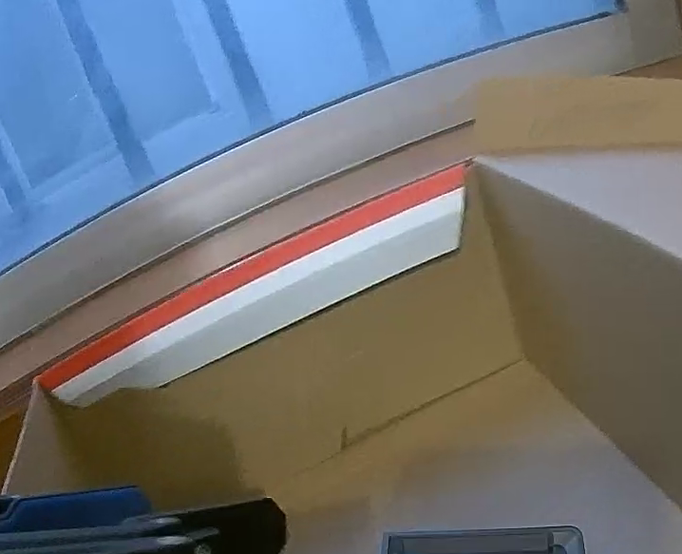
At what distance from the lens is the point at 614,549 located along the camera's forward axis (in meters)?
0.247

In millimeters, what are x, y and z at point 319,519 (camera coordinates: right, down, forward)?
(-13, 118, 336)

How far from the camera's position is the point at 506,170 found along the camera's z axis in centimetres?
31.3

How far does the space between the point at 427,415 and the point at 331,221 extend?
0.118 meters

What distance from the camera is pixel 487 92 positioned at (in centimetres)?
35.3

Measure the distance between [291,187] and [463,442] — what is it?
9.52 inches

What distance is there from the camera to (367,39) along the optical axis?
510 millimetres

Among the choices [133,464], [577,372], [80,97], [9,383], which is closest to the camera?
[577,372]

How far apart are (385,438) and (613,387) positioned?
13.6 centimetres

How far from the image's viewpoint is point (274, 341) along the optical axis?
352 millimetres

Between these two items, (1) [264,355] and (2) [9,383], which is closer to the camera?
(1) [264,355]

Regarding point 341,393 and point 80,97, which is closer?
point 341,393

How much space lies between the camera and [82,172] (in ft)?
1.679

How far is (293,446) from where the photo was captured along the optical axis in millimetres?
371

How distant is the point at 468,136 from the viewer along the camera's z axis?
1.610 ft

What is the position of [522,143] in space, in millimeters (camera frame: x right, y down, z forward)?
(90, -71, 354)

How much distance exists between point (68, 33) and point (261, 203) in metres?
0.201

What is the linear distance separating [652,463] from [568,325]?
0.072m

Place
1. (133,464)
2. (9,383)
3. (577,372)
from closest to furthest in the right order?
1. (577,372)
2. (133,464)
3. (9,383)

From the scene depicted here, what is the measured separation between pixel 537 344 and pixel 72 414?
0.784ft

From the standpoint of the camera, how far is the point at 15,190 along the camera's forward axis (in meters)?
0.505

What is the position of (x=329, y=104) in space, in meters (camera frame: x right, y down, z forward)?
(-0.012, -0.126, 0.508)
